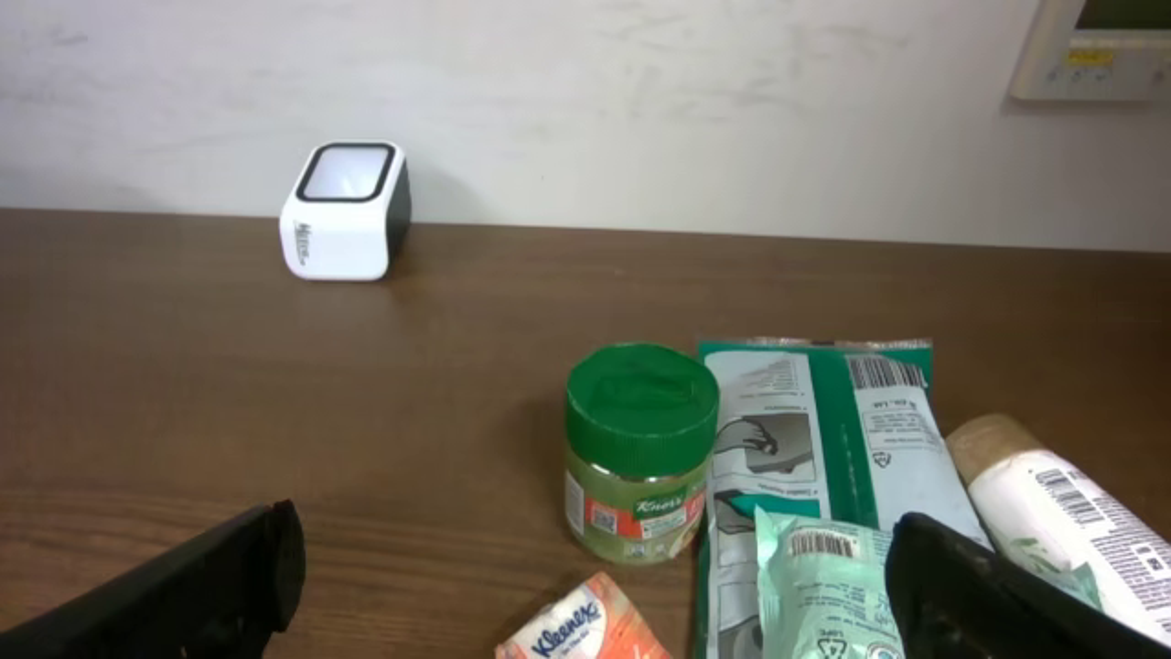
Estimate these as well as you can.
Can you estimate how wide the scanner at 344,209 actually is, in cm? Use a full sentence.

The width across the scanner at 344,209 works out to 11.3 cm.

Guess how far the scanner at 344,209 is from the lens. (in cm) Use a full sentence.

Looking through the camera, the scanner at 344,209 is about 49.3 cm away.

